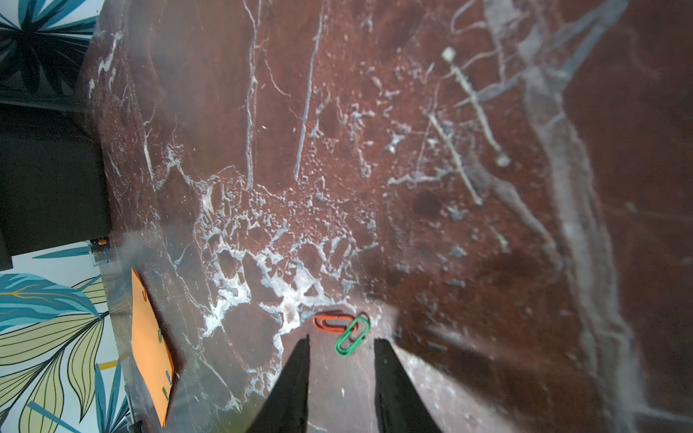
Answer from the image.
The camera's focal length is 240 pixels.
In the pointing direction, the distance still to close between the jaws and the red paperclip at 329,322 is 24 mm.
